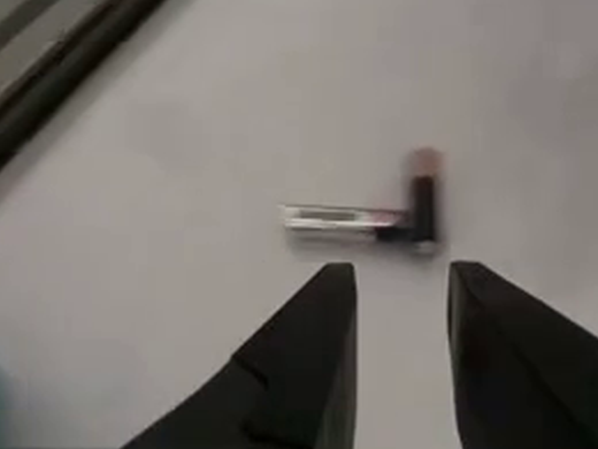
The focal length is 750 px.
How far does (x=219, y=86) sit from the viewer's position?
1.220 ft

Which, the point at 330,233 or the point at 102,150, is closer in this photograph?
the point at 330,233

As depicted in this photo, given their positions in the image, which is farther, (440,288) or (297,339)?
(440,288)

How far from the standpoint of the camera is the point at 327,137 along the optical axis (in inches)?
13.68

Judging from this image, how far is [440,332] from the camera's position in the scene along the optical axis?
11.27 inches

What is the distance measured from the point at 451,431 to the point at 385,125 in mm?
147

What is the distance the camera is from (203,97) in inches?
14.50

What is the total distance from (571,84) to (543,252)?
0.103 metres

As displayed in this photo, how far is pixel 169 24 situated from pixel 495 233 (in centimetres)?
21.1

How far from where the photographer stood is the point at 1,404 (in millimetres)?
281

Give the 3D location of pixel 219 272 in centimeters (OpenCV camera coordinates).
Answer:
(-3.2, 1.9, 30.8)

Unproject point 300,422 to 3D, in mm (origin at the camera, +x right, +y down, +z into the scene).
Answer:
(0, 17, 64)

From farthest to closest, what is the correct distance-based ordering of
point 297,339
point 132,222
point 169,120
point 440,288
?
point 169,120 > point 132,222 > point 440,288 > point 297,339

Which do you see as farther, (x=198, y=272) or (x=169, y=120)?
(x=169, y=120)

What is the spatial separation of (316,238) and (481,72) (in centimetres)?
12.8

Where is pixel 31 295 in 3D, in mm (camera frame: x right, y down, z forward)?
(-108, 28, 308)

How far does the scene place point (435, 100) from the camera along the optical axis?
358mm

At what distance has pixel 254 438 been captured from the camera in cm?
6.1

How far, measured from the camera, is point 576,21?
1.259ft

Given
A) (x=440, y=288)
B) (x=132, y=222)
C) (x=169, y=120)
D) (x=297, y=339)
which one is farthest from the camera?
(x=169, y=120)

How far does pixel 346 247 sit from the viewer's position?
0.312m

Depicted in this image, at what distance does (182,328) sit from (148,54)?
164 mm

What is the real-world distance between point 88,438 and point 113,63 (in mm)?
198
